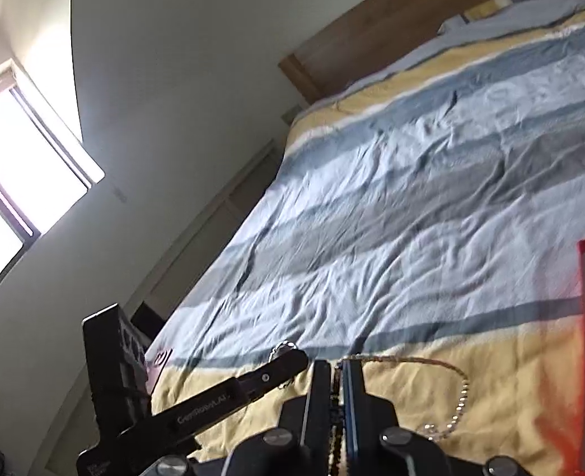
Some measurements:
> What's the camera depth reading for the spot at pixel [314, 446]?
Options: 0.02 m | 0.07 m | 0.03 m
0.07 m
> Under 0.6 m from the camera, the spot at pixel [103, 37]?
Options: No | Yes
No
> How far does the spot at pixel [371, 466] lie from the point of view of this shot?
Options: 0.07 m | 0.03 m
0.07 m
> In this picture, how far from the camera is the spot at pixel [225, 31]?
Options: 0.88 m | 1.94 m
1.94 m
> Of the spot at pixel [82, 269] and the spot at pixel [242, 16], is the latter farther from the camera?
Options: No | Yes
Yes
> what depth is the spot at pixel [138, 122] at
Options: 7.39 m | 4.55 m | 2.80 m | 1.72 m
1.72 m
